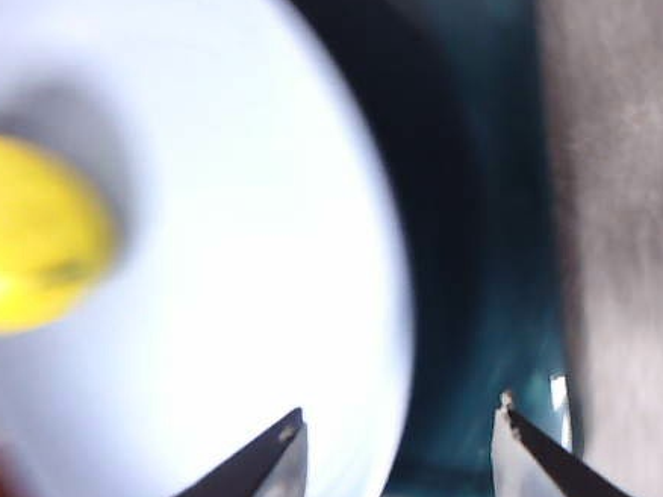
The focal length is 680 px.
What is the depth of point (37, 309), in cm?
19.9
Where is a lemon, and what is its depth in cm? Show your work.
Pixel: (12, 234)
Opposite edges: (10, 137), (12, 330)
Size in the image = sqrt((12 - 10)**2 + (330 - 137)**2) = 193 px
True size ~ 5.6 cm
Depth = focal length * true size / size in the image = 680 * 5.6 / 193 = 19.7 cm
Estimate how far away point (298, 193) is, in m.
0.169
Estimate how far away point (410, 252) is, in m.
0.167
